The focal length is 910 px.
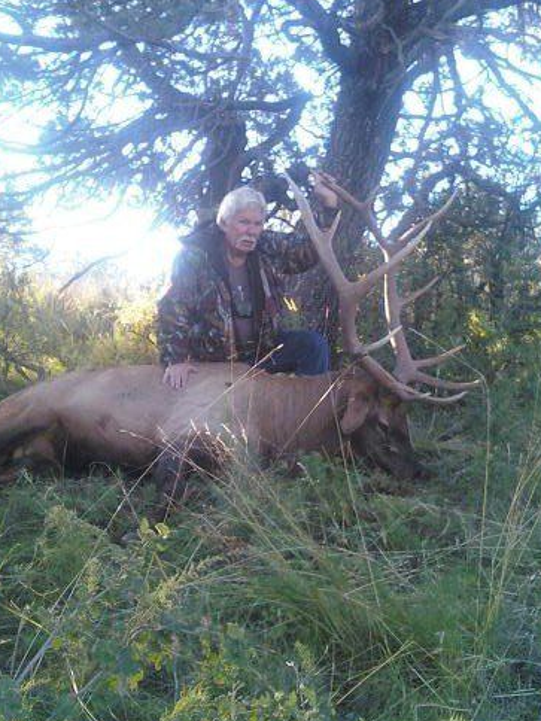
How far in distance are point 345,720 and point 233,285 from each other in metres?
3.60

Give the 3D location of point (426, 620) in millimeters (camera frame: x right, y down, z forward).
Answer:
(496, 825, 2929)

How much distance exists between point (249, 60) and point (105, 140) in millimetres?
1217

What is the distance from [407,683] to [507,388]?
287 cm

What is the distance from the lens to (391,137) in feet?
22.7

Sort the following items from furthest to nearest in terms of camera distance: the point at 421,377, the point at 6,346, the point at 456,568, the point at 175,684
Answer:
1. the point at 6,346
2. the point at 421,377
3. the point at 456,568
4. the point at 175,684

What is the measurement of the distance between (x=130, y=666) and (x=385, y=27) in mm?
5166

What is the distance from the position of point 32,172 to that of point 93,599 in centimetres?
432

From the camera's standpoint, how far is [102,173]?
21.6 ft

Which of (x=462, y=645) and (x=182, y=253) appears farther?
(x=182, y=253)

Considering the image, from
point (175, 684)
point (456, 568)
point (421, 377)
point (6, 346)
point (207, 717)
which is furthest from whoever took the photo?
point (6, 346)

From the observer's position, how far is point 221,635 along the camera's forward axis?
2.55 meters

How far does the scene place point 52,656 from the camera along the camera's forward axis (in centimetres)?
281

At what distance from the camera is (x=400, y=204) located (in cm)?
684

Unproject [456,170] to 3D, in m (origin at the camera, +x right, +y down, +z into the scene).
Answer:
(1.37, -1.40, 6.68)

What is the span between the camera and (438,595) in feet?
10.2

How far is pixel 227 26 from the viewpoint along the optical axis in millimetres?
6825

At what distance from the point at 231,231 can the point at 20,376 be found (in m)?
2.16

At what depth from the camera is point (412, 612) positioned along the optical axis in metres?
2.97

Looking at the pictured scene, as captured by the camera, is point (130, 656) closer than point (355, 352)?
Yes

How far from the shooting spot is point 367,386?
17.8ft

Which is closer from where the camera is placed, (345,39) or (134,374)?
(134,374)

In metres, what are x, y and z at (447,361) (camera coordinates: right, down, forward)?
(1.17, 0.00, 6.06)
